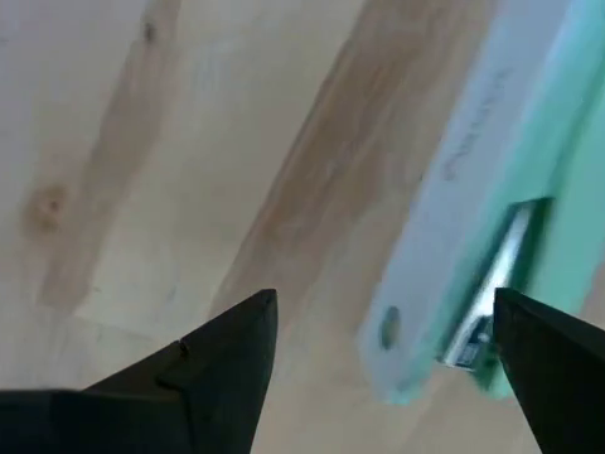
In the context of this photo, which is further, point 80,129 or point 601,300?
point 601,300

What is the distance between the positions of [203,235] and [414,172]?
0.070 m

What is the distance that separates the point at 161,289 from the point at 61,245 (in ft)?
0.107

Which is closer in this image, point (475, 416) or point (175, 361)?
point (175, 361)

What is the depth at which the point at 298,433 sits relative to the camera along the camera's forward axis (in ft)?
0.547

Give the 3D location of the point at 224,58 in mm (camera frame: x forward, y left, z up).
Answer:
(116, 21, 46)

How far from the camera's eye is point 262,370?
0.094m

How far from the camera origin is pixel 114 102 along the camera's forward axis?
11.9 cm

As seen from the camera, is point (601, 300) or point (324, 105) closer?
point (324, 105)

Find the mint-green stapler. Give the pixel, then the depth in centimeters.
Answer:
(530, 215), 10.5 centimeters

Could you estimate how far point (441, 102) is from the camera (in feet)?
0.399

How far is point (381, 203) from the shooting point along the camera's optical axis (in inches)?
5.22

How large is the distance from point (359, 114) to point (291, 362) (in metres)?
0.093

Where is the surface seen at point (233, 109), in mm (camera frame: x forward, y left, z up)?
(121, 19, 34)

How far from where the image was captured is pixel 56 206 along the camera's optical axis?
129 mm

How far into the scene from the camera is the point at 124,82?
0.117 meters

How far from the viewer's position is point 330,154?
0.126 metres

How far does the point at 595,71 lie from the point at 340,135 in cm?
6.9
